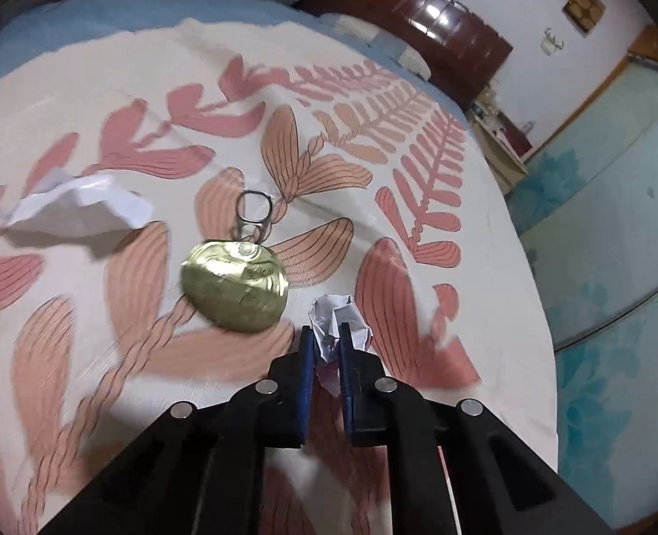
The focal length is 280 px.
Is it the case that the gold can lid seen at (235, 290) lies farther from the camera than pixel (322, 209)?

No

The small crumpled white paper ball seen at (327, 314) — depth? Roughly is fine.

13 cm

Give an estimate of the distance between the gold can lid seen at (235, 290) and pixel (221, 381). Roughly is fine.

4 cm

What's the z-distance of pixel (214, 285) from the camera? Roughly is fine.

12 cm

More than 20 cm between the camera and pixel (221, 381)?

No

